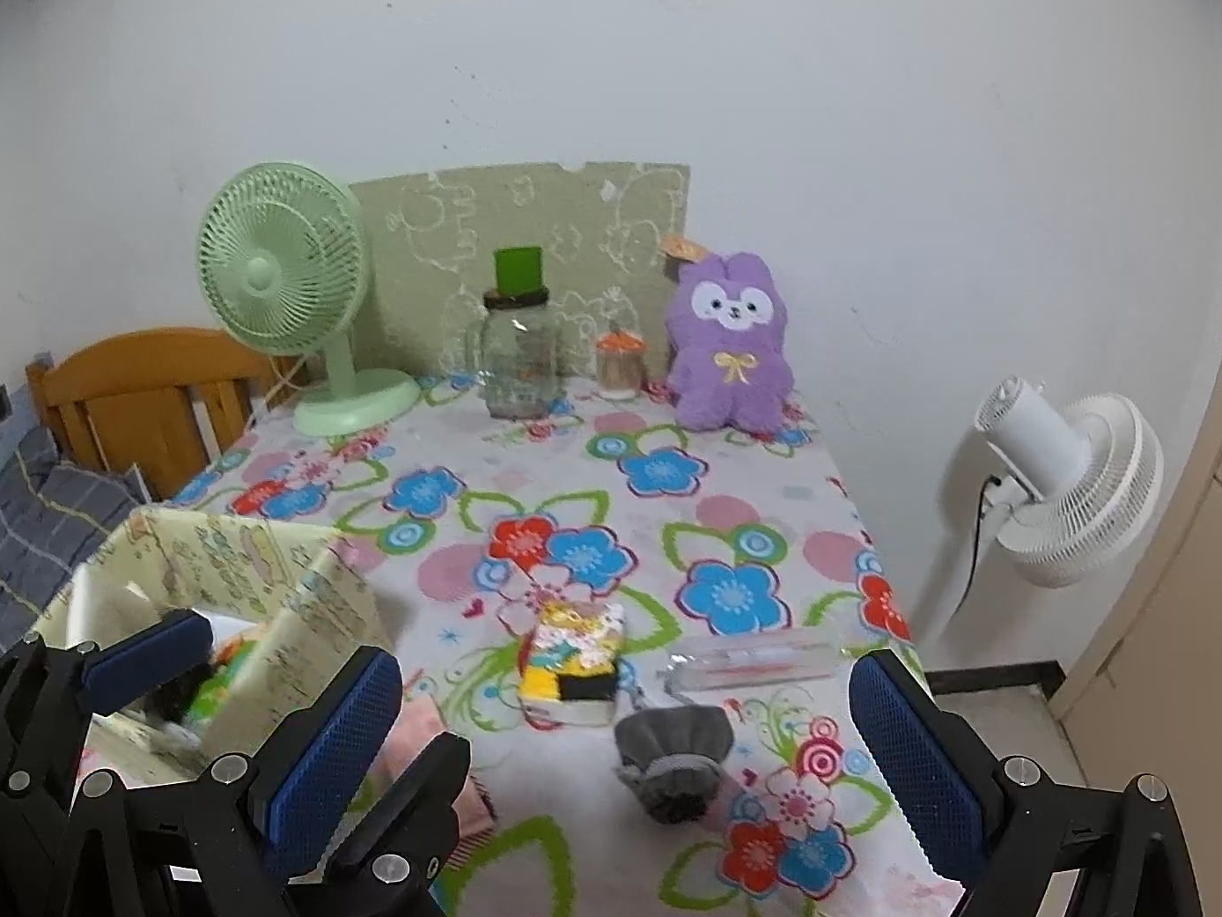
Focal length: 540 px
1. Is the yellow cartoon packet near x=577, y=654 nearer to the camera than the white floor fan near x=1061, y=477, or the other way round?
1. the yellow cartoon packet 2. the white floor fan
1
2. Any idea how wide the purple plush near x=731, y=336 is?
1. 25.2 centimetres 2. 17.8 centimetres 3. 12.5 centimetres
3
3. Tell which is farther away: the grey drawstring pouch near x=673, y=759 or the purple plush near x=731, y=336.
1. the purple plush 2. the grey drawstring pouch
1
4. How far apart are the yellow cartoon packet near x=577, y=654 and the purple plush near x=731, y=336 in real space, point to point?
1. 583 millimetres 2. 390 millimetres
2
